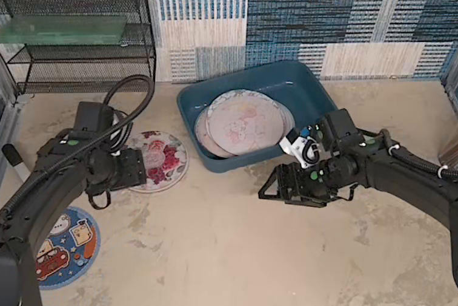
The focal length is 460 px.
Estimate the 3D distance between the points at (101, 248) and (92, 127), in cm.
33.9
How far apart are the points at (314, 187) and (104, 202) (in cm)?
46.5
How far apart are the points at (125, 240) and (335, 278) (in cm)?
43.2
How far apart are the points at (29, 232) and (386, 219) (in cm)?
75.0
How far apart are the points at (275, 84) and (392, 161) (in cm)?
58.4
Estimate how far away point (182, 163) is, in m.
1.074
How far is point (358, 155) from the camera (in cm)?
70.3
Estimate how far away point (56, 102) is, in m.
1.211
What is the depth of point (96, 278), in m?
0.906
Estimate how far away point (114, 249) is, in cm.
94.6
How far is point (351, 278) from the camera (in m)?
0.903
